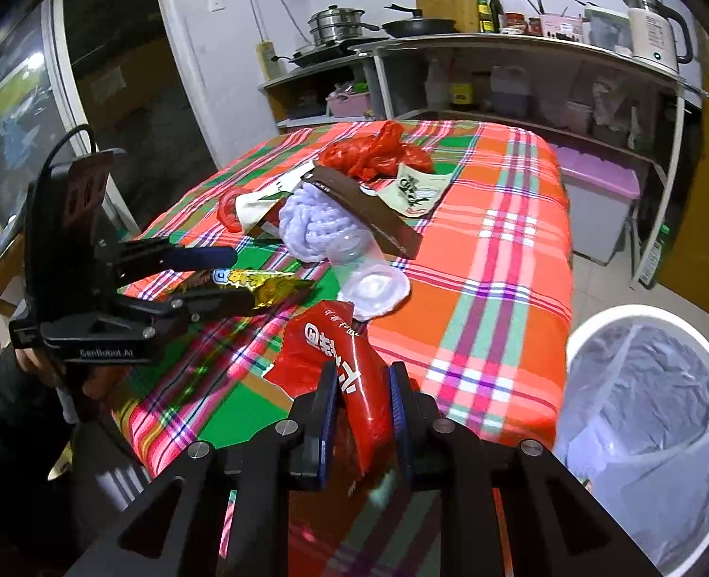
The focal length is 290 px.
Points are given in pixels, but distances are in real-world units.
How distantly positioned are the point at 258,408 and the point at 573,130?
121.1cm

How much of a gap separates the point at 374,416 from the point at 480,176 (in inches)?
10.67

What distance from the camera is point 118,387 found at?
169 millimetres

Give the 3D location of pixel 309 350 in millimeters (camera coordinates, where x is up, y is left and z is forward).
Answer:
(-29, 21, 133)

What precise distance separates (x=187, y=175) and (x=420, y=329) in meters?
2.536

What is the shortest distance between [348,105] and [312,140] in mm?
671

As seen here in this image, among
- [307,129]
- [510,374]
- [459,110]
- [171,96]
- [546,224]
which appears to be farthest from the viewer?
[171,96]

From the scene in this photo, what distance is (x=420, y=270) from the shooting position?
0.189 meters

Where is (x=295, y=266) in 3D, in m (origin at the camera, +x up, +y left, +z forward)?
(0.017, 0.046, 0.224)

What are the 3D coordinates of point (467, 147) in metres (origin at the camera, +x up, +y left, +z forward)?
(0.190, -0.150, 0.335)

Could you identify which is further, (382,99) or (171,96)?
(171,96)

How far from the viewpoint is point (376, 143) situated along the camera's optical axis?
11.07 inches

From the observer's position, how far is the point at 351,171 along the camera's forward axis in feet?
1.007

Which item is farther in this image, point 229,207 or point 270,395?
point 229,207

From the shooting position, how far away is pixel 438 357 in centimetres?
14.0

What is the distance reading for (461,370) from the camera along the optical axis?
13.2cm

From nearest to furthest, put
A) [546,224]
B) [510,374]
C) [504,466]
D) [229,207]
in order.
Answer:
[504,466] → [510,374] → [546,224] → [229,207]

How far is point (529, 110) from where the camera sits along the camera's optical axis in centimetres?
81.2

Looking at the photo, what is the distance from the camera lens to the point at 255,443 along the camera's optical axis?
0.069m

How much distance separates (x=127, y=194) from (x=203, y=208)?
2.120m

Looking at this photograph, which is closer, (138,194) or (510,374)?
(510,374)

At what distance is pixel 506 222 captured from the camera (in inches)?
8.03

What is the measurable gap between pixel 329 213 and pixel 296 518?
0.591 feet
